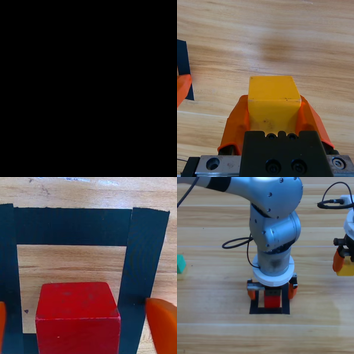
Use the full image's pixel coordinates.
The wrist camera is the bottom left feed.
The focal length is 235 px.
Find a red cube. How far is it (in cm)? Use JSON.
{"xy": [77, 321], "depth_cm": 10.6}
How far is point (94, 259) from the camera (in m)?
0.136
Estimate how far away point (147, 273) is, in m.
0.139
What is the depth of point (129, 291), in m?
0.145
